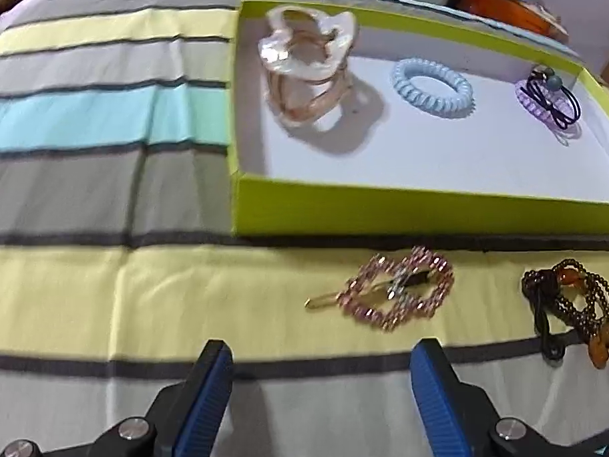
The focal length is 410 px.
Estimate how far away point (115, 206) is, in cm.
15.6
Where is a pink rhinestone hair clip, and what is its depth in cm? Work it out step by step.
Position in the image: (424, 266)
Endpoints: (369, 260), (392, 329)
Span in pixels = √((392 - 369)² + (329 - 260)²) = 73 px
Real span ≈ 2.9 cm
Distance from the camera = focal length · real span / span in pixels = 410 · 2.9 / 73 = 16.3 cm
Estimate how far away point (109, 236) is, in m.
0.148
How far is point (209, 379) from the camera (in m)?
0.097
